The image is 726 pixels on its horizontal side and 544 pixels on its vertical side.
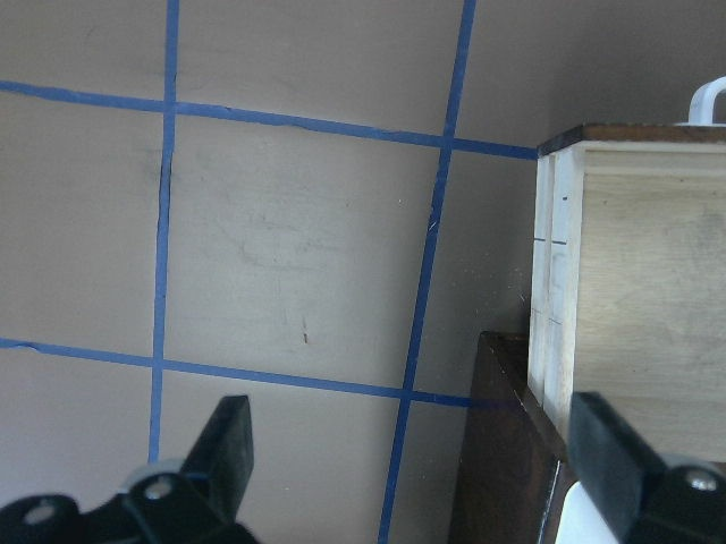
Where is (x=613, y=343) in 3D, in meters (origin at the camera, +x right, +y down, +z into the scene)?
(0.166, 0.051, 0.365)

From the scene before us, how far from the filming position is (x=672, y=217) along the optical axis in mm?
359

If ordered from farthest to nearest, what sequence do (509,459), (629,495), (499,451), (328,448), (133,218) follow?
(328,448)
(133,218)
(499,451)
(509,459)
(629,495)

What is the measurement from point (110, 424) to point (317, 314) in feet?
0.765

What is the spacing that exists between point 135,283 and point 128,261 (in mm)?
22

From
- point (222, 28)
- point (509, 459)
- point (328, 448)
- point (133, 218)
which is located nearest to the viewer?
point (509, 459)

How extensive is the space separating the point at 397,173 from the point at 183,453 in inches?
13.45

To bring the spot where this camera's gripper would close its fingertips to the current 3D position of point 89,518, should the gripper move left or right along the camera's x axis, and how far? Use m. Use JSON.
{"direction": "left", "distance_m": 0.064}

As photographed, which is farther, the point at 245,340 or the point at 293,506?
the point at 293,506

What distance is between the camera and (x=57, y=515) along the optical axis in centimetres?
9.2

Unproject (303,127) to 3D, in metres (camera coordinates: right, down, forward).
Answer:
(-0.059, -0.122, 0.453)

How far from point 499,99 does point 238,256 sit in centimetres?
26.5

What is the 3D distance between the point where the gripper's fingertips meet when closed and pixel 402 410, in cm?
36.3

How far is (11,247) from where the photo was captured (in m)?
0.479

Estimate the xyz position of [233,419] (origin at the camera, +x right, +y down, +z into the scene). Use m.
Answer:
(-0.034, 0.036, 0.128)

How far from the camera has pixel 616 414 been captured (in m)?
0.128

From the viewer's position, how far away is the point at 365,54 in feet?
1.444

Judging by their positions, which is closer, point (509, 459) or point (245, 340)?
point (509, 459)

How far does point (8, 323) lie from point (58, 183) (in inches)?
5.71

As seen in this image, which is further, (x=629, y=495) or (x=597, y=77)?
(x=597, y=77)

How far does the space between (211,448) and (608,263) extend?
31.7 centimetres

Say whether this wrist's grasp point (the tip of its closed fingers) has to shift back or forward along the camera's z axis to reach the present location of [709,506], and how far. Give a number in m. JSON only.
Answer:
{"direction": "back", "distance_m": 0.069}

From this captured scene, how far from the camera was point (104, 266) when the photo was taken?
0.482 m

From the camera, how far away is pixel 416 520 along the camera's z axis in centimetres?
53.5

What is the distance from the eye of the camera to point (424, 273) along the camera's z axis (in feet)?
1.573

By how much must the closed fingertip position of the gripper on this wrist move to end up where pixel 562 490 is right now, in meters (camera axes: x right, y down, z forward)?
(0.090, 0.079, 0.123)

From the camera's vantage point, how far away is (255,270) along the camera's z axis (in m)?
0.480
